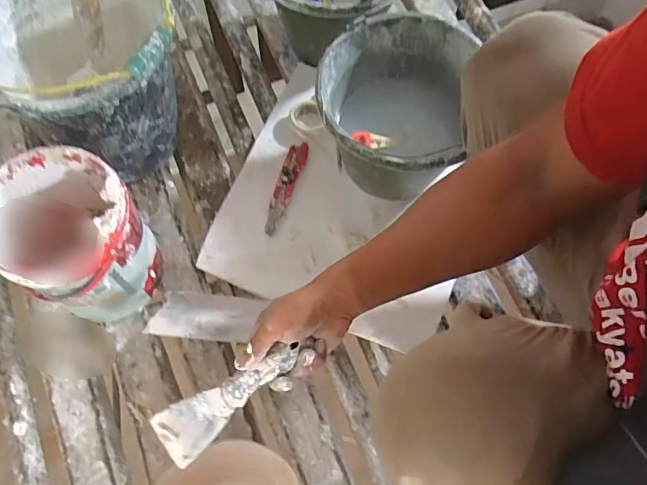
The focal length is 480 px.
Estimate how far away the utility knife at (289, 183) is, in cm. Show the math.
Opposite edges: (304, 141), (265, 233)
Real span across the view ≈ 16.2 cm
Apparent span = √((304 − 265)² + (233 − 141)²) = 100 px
Depth = focal length × real span ÷ apparent span = 480 × 16.2 ÷ 100 = 77.8 cm
